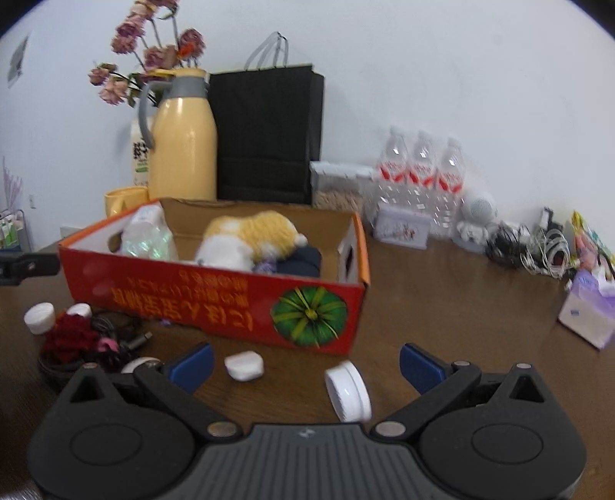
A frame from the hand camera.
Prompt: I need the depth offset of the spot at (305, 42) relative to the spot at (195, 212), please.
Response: 68 millimeters

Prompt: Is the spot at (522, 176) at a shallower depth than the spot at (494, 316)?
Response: No

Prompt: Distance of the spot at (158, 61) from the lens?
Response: 393 millimeters

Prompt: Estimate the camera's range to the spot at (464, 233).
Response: 557 millimeters

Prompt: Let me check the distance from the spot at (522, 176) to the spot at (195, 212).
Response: 699 millimeters

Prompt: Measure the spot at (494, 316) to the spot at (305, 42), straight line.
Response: 672 millimeters

